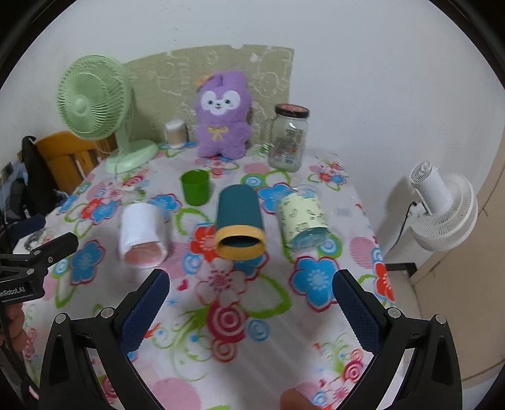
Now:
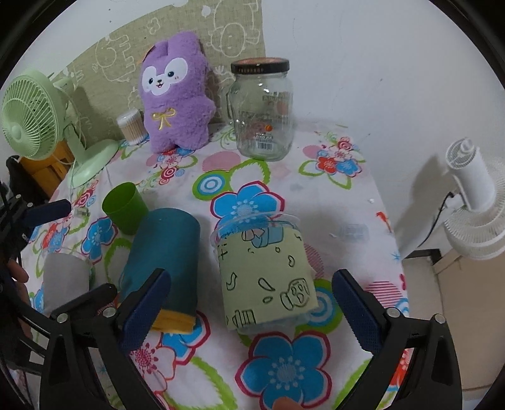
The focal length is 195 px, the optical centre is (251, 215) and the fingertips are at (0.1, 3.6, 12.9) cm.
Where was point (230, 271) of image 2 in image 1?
[292, 208]
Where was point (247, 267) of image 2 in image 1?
[301, 205]
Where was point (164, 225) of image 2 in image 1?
[245, 191]
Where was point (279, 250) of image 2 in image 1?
[314, 200]
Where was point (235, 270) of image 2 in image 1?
[295, 207]
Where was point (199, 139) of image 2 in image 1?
[239, 152]
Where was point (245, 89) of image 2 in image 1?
[281, 124]
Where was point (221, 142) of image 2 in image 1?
[253, 157]
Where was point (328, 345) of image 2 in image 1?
[337, 265]
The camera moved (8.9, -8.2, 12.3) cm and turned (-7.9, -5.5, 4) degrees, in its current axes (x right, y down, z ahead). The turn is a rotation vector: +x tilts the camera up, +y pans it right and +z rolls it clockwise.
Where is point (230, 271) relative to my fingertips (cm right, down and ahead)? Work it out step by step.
In image 1: (292, 208)
Lens distortion: small
With the camera's turn undone = (292, 208) rotated by (7.9, 5.5, -4) degrees = (311, 177)
Parallax in y = 177 − 271 = -94 px
Pixels from centre = 177 − 215 = -38 px
Depth = (focal length × move down − pixels from centre × move ahead) ÷ parallax = (195 × (-8.2) − (-38) × 12.3) ÷ (-94) = (-1599 − (-467.4)) ÷ (-94) = -1131.6 ÷ (-94) = 12.0 cm
Right of the camera ≈ -1.3 cm
Down from the camera ≈ 3.6 cm
Offset = (right, down, depth) − fingertips = (-1.3, 3.6, 12.0) − (0.1, 3.6, 12.9) = (-1.4, 0.0, -0.9) cm
Between the fingers? yes
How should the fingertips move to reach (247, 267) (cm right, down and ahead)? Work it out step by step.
In image 1: (301, 205)
Lens distortion: small
With the camera's turn undone = (301, 205) rotated by (7.9, 5.5, -4) degrees = (321, 173)
Parallax in y = 173 − 267 = -94 px
Pixels from centre = 173 − 215 = -42 px
Depth = (focal length × move down − pixels from centre × move ahead) ÷ parallax = (195 × (-8.2) − (-42) × 12.3) ÷ (-94) = (-1599 − (-516.6)) ÷ (-94) = -1082.4 ÷ (-94) = 11.5 cm
Right of the camera = (x − centre x) × depth ÷ focal length = (247 − 251) × 11.5 ÷ 195 = -0.2 cm
Down from the camera = (y − centre y) × depth ÷ focal length = (267 − 215) × 11.5 ÷ 195 = 3.1 cm
Offset = (right, down, depth) − fingertips = (-0.2, 3.1, 11.5) − (0.1, 3.6, 12.9) = (-0.3, -0.5, -1.4) cm
Between the fingers? yes
